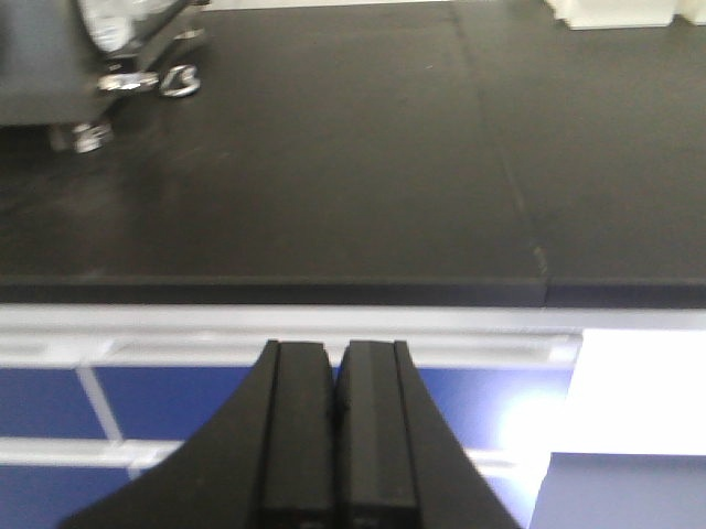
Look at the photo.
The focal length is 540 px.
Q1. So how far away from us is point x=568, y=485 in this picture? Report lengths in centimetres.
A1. 124.3 cm

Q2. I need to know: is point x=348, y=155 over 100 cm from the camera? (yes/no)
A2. no

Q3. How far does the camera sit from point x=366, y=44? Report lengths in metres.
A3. 0.768 m

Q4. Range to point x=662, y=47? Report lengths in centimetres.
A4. 66.3 cm

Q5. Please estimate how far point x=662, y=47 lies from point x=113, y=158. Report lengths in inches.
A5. 25.2 in

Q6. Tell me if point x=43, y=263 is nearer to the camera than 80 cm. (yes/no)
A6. yes

